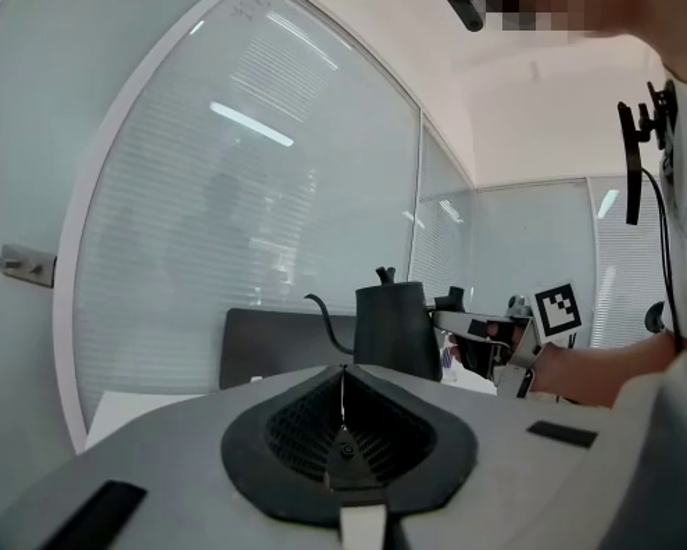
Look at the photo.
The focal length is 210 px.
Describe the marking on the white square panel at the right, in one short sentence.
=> It has a black square border with a blocky black-and-white pattern inside, like a fiducial marker.
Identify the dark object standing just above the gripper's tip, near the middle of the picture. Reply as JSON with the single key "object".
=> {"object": "kettle"}
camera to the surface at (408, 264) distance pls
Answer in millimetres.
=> 1116 mm
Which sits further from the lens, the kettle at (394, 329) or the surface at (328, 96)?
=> the surface at (328, 96)
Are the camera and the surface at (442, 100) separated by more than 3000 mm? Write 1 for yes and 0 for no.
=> 0
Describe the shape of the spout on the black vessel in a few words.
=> Thin, curved gooseneck
